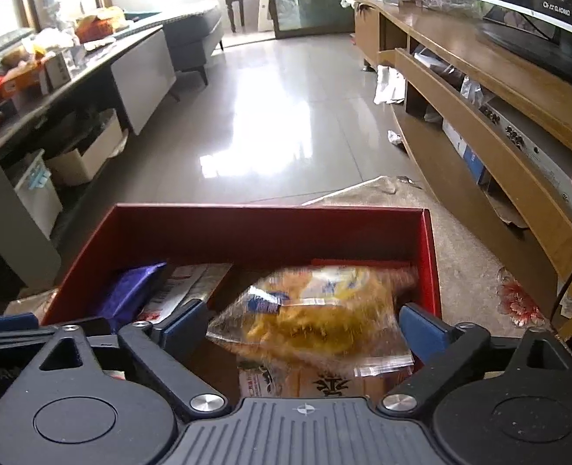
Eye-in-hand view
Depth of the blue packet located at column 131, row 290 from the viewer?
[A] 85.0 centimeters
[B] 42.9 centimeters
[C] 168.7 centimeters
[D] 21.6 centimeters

[D]

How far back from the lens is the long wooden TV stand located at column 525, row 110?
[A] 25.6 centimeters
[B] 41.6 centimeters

[A]

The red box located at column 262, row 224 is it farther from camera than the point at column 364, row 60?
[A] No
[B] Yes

[A]

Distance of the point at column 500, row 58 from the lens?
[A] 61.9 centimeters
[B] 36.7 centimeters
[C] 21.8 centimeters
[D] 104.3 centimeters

[B]

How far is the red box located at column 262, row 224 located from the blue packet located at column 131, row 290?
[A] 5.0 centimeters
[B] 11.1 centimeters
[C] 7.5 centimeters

[B]

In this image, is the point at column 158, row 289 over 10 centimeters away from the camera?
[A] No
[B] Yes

[B]

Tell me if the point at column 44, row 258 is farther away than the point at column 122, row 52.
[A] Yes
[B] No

[B]

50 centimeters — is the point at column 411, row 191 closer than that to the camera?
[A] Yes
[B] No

[A]

